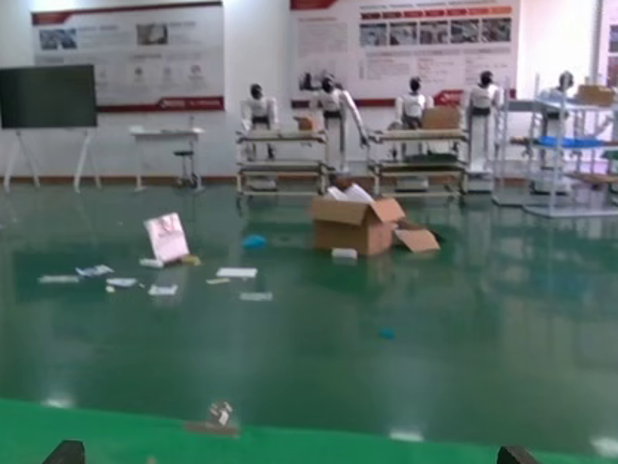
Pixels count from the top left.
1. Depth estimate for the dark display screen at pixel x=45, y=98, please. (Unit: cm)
About 810.8 centimeters from the camera.
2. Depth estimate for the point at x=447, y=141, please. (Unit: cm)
About 681.8 centimeters from the camera.
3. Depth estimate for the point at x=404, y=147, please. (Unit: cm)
About 711.1 centimeters from the camera.
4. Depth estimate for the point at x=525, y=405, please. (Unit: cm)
About 247.7 centimeters from the camera.
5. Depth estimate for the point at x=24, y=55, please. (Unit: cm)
About 835.7 centimeters from the camera.
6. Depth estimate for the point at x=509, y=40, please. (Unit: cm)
About 798.0 centimeters from the camera.
